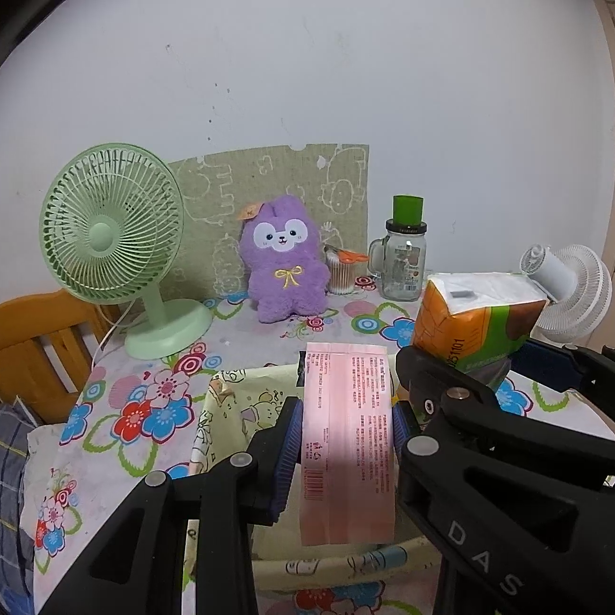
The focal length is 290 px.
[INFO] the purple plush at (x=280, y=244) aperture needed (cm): 12
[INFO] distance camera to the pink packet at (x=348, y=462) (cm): 10
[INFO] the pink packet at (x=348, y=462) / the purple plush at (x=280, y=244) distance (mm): 403
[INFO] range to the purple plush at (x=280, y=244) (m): 0.44
